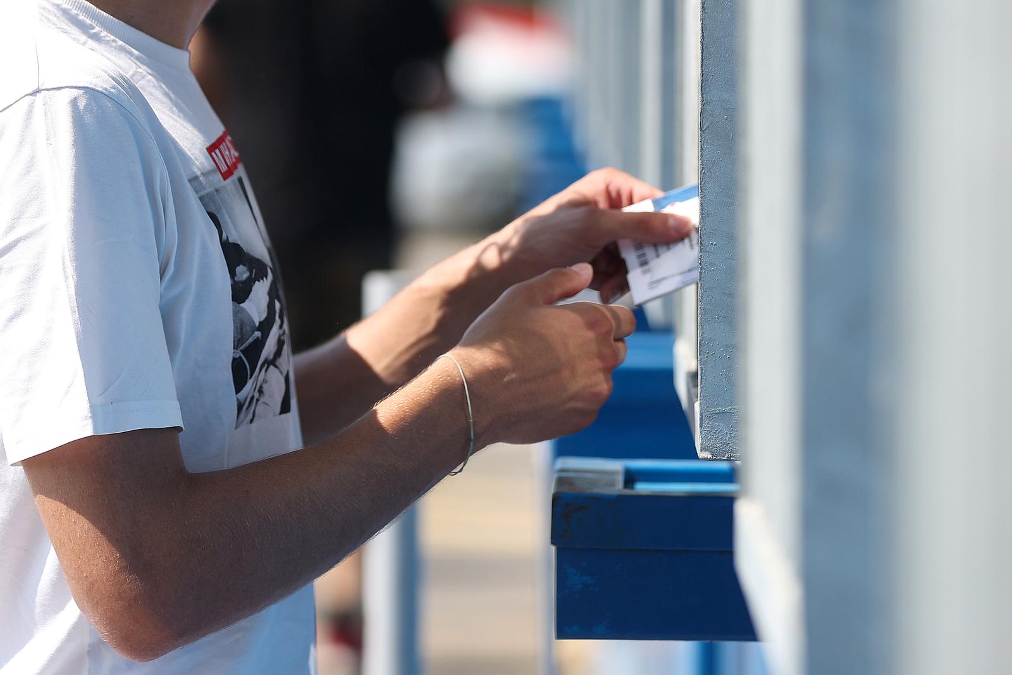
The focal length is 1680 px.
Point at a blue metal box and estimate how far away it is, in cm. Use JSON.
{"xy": [647, 551], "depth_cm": 109.9}
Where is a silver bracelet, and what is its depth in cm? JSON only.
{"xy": [468, 413], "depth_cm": 104.9}
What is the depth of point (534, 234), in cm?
131.8
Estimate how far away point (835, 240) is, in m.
0.70
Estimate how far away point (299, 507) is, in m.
0.99
